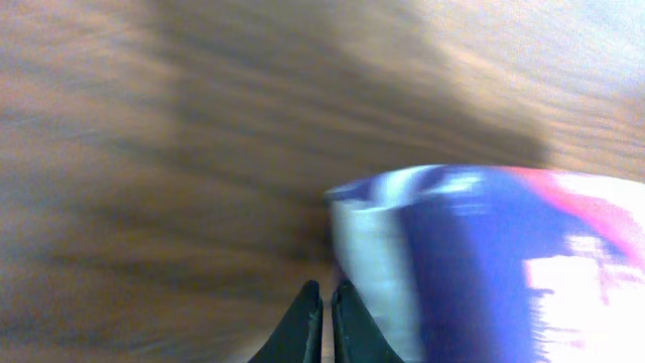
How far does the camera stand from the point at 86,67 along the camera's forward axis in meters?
0.077

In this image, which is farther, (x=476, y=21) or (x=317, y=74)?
(x=476, y=21)

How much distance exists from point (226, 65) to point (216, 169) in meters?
0.030

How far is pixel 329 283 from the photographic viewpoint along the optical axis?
4.22 inches

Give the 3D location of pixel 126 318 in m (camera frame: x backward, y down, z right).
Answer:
(-0.080, 0.033, -0.049)

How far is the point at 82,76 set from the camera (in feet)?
0.251

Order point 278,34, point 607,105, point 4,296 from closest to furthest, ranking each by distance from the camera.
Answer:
point 4,296 < point 278,34 < point 607,105

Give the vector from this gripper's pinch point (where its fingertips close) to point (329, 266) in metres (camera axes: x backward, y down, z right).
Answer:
(-0.012, -0.006, 0.002)

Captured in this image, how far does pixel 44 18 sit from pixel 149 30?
0.021 meters

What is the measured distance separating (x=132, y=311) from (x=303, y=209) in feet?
0.172

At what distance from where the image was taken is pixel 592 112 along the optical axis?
0.193 m

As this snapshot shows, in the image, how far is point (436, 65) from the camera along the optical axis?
0.435 feet

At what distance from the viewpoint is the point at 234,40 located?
0.307 feet

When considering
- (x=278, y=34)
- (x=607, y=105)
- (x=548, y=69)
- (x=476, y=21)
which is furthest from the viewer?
(x=607, y=105)

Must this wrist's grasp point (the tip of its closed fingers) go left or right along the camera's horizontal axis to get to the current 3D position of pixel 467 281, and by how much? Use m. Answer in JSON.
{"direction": "right", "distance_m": 0.042}

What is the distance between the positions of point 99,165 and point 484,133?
144mm

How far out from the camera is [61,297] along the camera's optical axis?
7.4 cm

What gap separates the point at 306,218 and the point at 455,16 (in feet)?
0.354

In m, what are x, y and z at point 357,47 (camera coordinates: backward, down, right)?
(-0.114, -0.047, 0.011)

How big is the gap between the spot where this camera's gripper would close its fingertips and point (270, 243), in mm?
22

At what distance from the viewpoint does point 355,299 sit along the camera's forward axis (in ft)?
0.263

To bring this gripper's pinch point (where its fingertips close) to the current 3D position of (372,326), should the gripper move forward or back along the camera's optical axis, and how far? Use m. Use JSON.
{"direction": "back", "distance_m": 0.028}

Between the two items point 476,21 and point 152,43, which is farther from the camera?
point 476,21

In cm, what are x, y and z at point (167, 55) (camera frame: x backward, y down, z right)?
(-8.5, -3.3, -4.1)

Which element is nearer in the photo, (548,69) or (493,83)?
(493,83)

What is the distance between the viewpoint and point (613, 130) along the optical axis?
0.206 metres

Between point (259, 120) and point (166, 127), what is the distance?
25 millimetres
